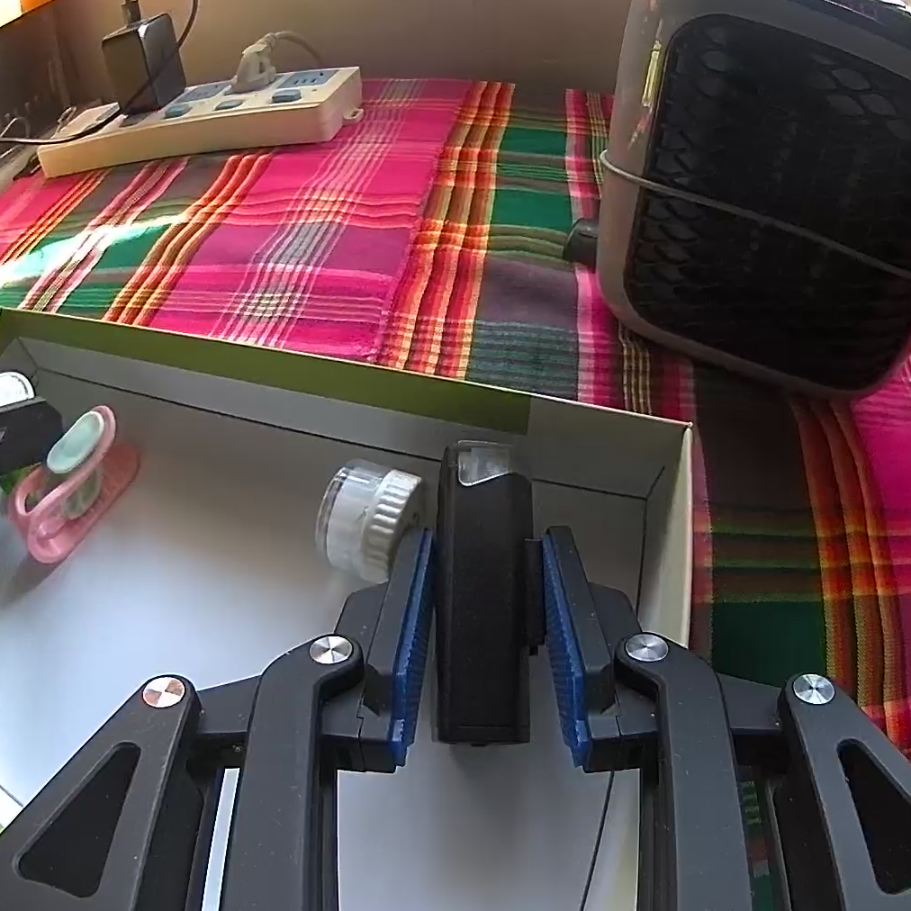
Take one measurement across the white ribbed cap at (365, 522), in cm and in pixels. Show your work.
True size ≈ 2.6 cm
Edge pixels: (345, 571), (389, 469)
Size in pixels = √((389 − 345)² + (571 − 469)²) = 111 px
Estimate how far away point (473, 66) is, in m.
0.386
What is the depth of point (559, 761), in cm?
10.6
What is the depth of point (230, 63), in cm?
40.0
